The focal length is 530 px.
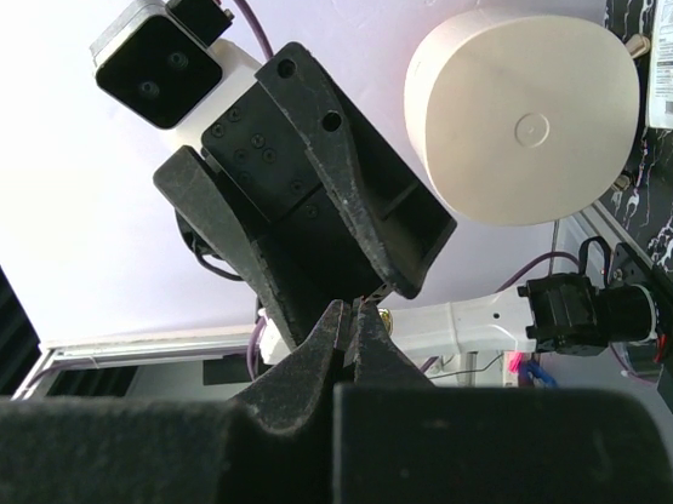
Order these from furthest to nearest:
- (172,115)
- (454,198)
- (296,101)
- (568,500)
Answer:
(454,198)
(172,115)
(296,101)
(568,500)

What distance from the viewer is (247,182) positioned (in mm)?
233

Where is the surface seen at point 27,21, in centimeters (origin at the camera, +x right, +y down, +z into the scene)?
(-40.6, -30.5, 71.8)

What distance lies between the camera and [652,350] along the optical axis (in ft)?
1.83

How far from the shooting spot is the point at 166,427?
34 millimetres

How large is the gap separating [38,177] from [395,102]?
560 mm

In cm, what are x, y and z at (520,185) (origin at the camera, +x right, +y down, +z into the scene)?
(20.7, -7.4, 57.3)

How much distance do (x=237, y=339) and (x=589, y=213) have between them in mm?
636

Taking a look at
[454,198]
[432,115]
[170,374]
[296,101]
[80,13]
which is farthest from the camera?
[170,374]

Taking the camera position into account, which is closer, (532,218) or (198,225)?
(198,225)

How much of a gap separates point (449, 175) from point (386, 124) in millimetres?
237

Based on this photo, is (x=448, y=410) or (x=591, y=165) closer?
(x=448, y=410)

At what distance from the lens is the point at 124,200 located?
0.86 m

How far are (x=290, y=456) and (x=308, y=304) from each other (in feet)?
0.47

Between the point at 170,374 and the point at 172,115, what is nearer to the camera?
the point at 172,115

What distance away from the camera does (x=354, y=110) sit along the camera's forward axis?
215 mm

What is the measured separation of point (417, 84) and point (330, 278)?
0.42 metres

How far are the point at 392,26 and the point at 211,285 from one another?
52.5 centimetres

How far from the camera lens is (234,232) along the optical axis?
204mm

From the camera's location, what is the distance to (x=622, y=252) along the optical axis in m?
0.62

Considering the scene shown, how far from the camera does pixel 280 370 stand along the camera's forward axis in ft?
0.31

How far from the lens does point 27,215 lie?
34.56 inches

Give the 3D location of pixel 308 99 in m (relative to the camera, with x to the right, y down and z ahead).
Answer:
(-0.010, -0.059, 0.204)
